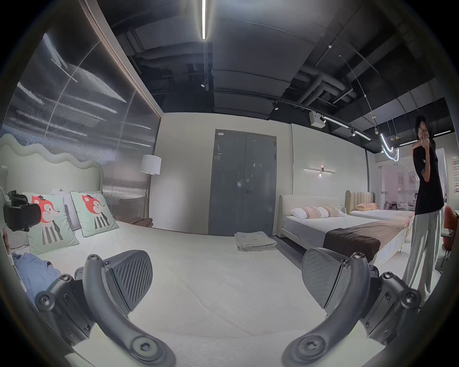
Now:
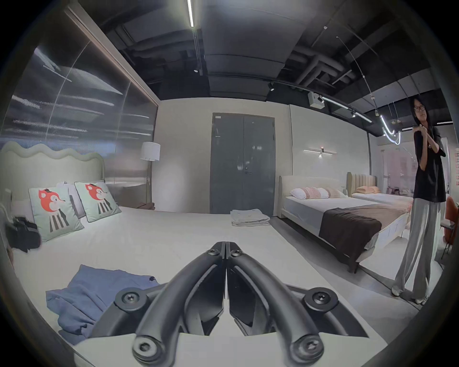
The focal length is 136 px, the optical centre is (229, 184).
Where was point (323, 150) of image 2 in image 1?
[322, 169]
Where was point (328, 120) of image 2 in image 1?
[328, 139]
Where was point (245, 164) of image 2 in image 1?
[245, 182]
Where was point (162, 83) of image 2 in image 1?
[166, 95]
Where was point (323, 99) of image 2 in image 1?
[324, 119]
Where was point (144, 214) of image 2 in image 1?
[142, 233]
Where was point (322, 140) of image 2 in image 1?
[322, 159]
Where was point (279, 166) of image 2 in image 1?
[279, 186]
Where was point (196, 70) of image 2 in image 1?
[202, 85]
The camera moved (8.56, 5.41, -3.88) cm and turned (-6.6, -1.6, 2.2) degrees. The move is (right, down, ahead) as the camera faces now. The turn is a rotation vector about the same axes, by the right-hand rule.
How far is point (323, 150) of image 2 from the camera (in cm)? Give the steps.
In image 1: (322, 169)
Lens distortion: too large to triangulate
Depth ≈ 295.3 cm
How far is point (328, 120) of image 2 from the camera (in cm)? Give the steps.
In image 1: (328, 139)
Lens distortion: too large to triangulate
Depth ≈ 293.7 cm
